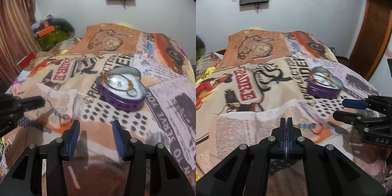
closer to viewer the point at (298, 112) vs the point at (361, 77): the point at (298, 112)
the point at (322, 117) → the point at (296, 144) length: 4.5in
the point at (262, 126) to the point at (252, 148) depth separation: 3.6in
farther target (the point at (296, 144), the point at (276, 47)): the point at (276, 47)
the point at (322, 117) depth from viewpoint: 6.9in
